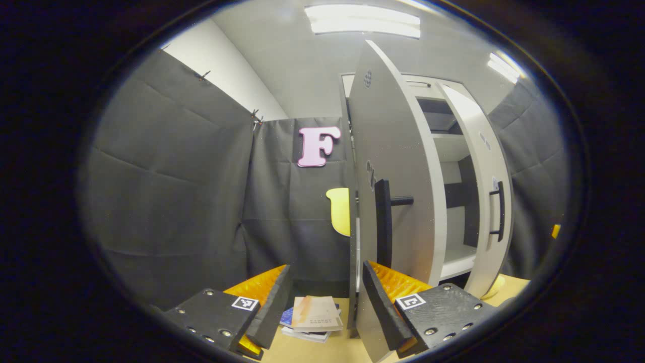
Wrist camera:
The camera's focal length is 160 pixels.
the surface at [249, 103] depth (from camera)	156.8 centimeters
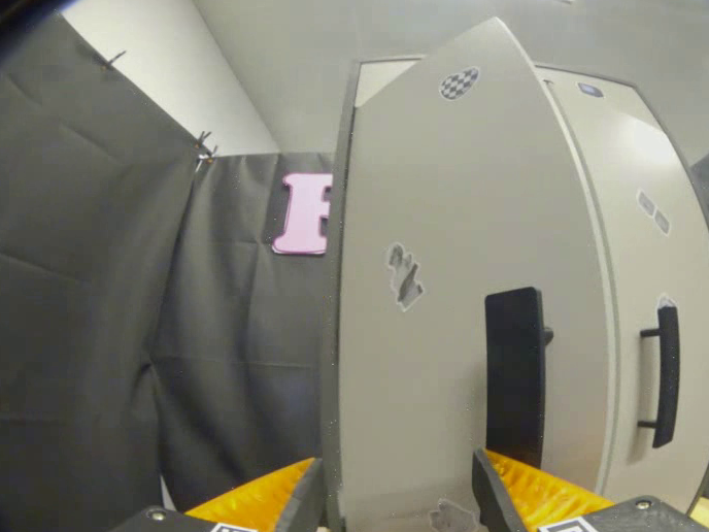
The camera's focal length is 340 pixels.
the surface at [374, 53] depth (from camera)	174.9 centimeters
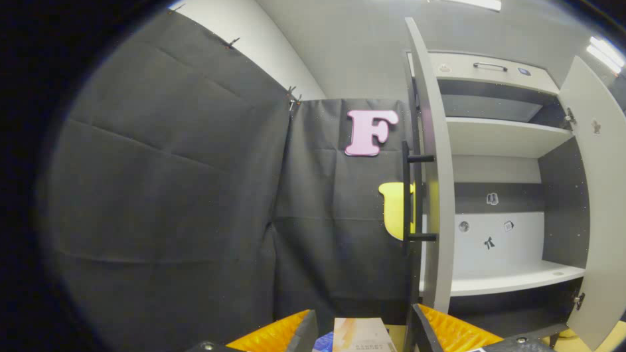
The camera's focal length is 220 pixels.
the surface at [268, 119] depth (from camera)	110.8 centimeters
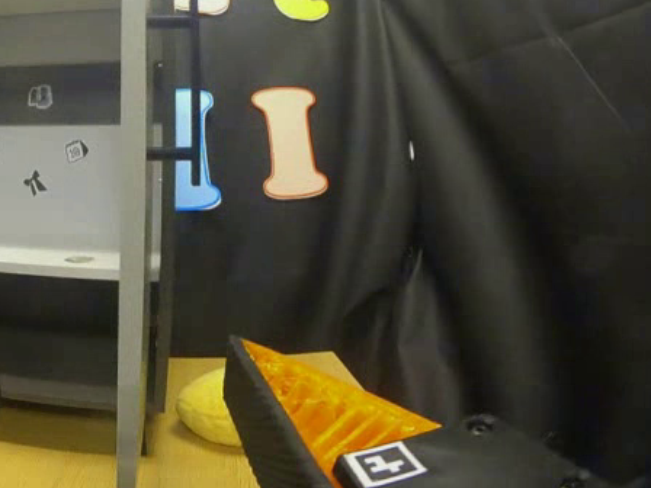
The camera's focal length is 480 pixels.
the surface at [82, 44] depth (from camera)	68.6 centimeters
